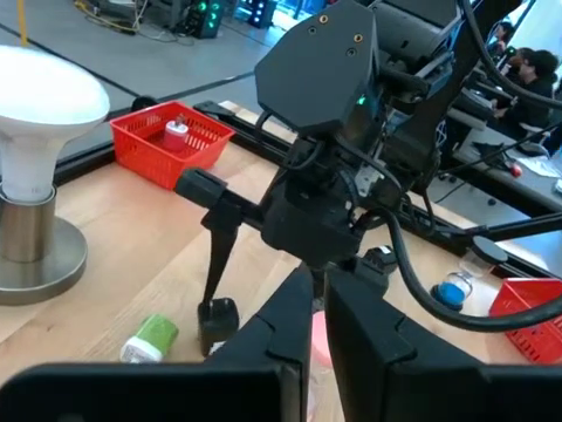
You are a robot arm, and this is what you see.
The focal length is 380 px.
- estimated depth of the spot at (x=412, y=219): 25in
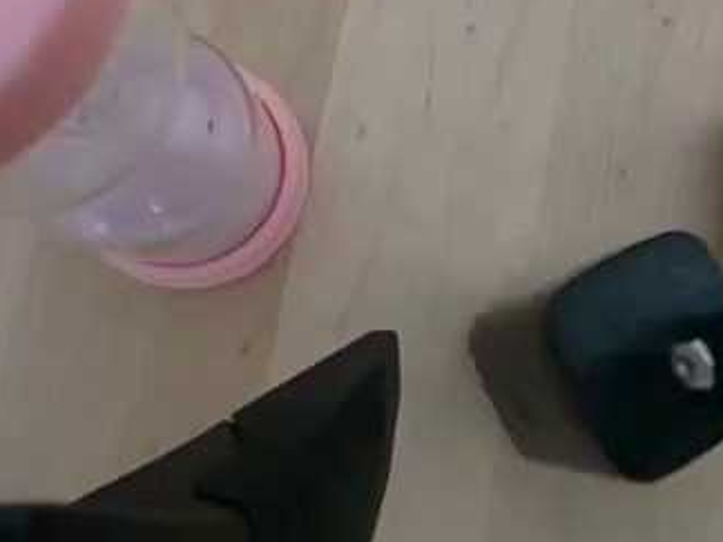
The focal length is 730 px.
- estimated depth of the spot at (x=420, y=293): 6in
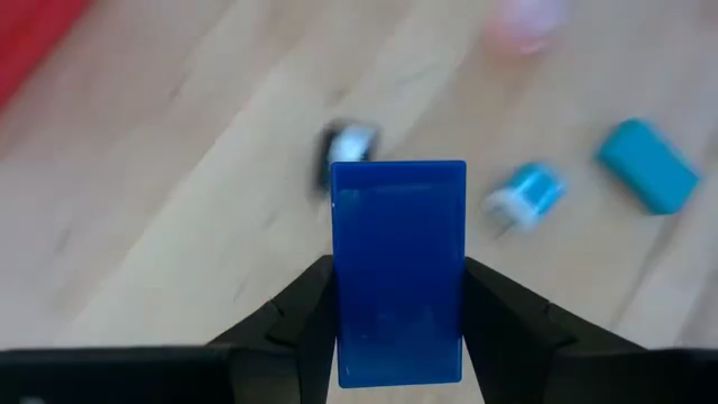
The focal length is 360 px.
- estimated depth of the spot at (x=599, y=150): 10in
